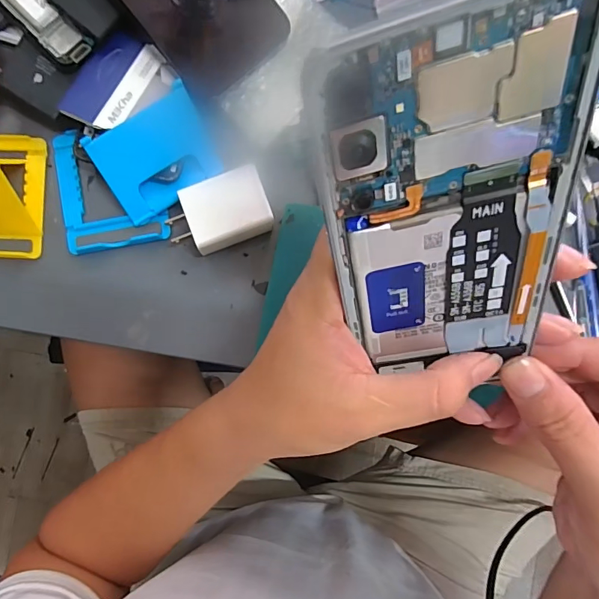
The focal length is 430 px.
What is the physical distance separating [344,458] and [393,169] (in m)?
0.91

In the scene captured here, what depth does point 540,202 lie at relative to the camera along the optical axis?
154 millimetres

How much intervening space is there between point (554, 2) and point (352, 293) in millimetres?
98

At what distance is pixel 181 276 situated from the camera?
282 mm

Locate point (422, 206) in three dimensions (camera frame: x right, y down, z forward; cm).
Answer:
(4.0, -3.0, 15.6)

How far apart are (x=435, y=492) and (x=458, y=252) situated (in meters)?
0.44

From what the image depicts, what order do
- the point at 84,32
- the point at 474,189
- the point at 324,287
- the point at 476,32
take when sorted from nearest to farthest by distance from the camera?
the point at 476,32
the point at 474,189
the point at 324,287
the point at 84,32

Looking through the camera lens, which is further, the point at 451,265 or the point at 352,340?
the point at 352,340

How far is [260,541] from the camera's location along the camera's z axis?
0.34 meters

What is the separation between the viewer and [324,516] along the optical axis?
1.385ft

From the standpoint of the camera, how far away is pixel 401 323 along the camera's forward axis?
0.19m

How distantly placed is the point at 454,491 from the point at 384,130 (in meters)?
0.48

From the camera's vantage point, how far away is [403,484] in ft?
1.75

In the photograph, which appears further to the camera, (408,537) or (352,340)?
(408,537)

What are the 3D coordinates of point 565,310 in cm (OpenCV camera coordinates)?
(16.4, 1.0, 29.3)

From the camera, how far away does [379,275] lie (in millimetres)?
172

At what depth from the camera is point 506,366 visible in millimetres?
206

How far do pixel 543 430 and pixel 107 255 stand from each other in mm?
267

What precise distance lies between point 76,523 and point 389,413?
0.25 meters

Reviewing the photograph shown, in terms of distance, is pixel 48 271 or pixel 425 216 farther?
pixel 48 271

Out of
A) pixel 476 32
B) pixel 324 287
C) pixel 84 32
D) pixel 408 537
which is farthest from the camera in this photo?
pixel 408 537

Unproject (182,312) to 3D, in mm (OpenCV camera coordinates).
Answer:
(-81, 10, 281)

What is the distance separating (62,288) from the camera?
0.909 ft
